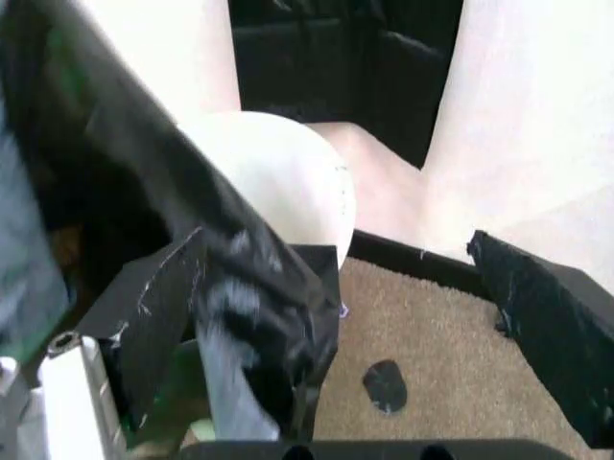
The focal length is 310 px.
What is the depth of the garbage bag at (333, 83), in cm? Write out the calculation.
Actual span ~ 27.9 cm
Edges: (239, 83), (444, 83)
Apparent span = 444 - 239 = 205 px
Distance from the camera = focal length * actual span / apparent span = 310 * 27.9 / 205 = 42.2 cm
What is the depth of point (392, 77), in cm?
40.6
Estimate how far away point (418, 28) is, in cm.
35.9
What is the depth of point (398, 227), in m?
0.570
